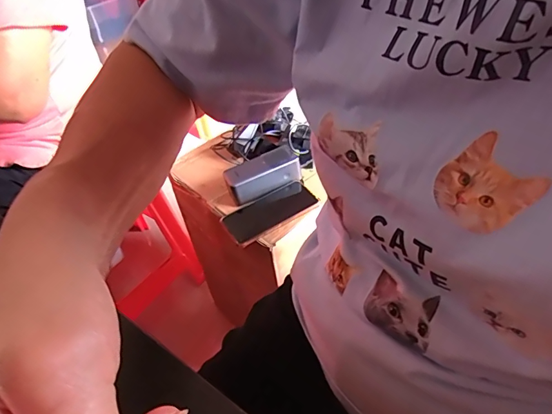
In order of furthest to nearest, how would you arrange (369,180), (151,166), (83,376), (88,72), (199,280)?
(199,280) > (88,72) > (151,166) > (369,180) > (83,376)

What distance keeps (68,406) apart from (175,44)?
0.787ft

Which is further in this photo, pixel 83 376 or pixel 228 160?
pixel 228 160

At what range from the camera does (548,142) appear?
0.184 metres

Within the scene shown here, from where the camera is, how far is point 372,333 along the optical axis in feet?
0.933

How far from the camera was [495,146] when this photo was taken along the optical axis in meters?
0.195

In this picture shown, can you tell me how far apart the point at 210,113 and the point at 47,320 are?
23.2 cm

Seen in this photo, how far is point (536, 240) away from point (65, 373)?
19.3 centimetres

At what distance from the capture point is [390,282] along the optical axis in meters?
0.276

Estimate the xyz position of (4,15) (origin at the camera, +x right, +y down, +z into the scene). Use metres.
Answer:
(-0.380, -0.269, 0.569)

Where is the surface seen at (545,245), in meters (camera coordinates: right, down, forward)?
(0.120, 0.017, 0.181)

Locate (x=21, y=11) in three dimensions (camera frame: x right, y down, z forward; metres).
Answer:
(-0.367, -0.281, 0.584)

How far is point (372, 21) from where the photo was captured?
0.715 ft

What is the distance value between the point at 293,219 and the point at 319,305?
330mm

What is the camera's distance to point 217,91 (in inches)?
11.99

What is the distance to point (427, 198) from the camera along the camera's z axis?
0.693ft

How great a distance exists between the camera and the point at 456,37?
182 mm

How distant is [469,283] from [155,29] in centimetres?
26.2

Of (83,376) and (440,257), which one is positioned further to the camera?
(440,257)

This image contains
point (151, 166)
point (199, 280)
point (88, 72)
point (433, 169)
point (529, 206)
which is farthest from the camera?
point (199, 280)

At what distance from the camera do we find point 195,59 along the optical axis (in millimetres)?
282

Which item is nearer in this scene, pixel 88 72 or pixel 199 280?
pixel 88 72

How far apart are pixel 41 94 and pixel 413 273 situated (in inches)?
24.59
